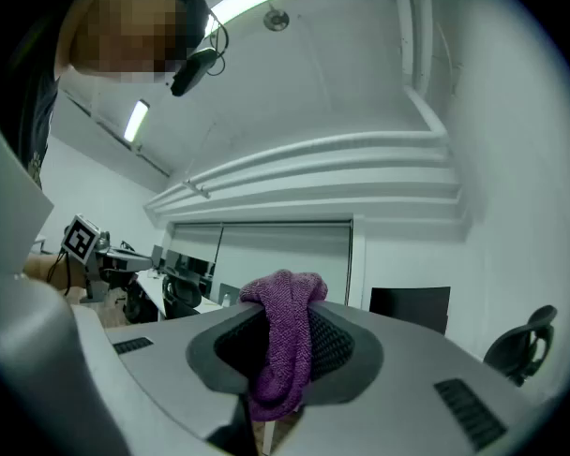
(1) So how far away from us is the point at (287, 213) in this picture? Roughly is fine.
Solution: Maybe 5ft.
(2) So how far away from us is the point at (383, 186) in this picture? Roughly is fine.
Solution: Maybe 3ft.
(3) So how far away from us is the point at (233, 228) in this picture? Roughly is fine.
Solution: Maybe 6ft.
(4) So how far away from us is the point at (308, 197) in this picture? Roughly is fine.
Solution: Maybe 4ft.
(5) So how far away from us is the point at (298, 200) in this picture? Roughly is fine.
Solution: Maybe 5ft.
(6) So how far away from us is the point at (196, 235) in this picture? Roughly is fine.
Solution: Maybe 7ft.
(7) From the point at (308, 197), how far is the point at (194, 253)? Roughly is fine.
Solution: ~7ft
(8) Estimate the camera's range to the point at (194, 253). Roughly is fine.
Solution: Somewhere near 7ft.
